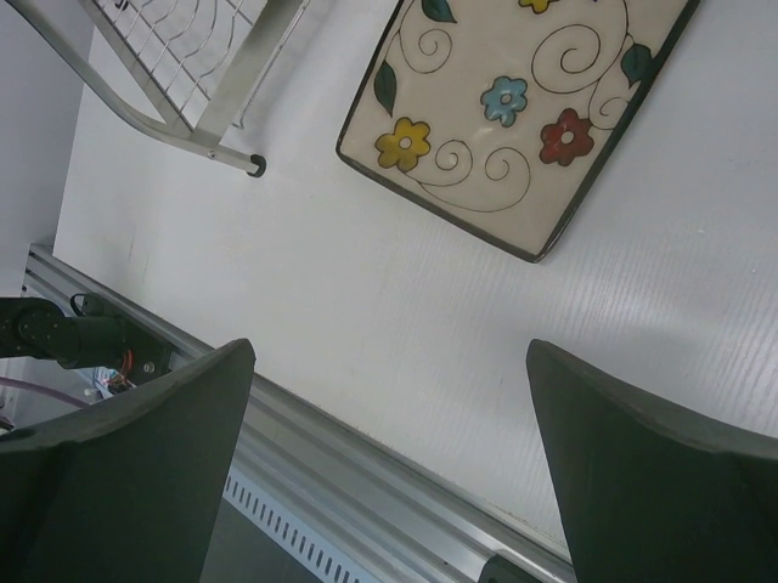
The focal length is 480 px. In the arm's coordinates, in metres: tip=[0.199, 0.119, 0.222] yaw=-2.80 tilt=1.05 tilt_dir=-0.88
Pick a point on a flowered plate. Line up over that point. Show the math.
Flowered plate: pixel (492, 108)
Going straight down, the gripper lands at: (543, 340)
Gap right in the image ≈ -0.030 m
Gap up in the image ≈ 0.170 m
Image right, in the arm's axes = (cos(yaw), sin(yaw)) = (cos(-2.80), sin(-2.80)) = (-0.942, -0.335)
Image up, in the arm's axes = (-sin(yaw), cos(yaw)) = (0.335, -0.942)
Move = gap right × image right + gap up × image up = -0.030 × (-0.942, -0.335) + 0.170 × (0.335, -0.942) = (0.085, -0.150) m
Target = tip + move = (0.199, 0.119) + (0.085, -0.150) = (0.284, -0.031) m
Distance to move = √(0.085² + (-0.150)²) = 0.172 m
Lined up before moving (within 0.02 m)? 0.172 ≥ 0.02, so no
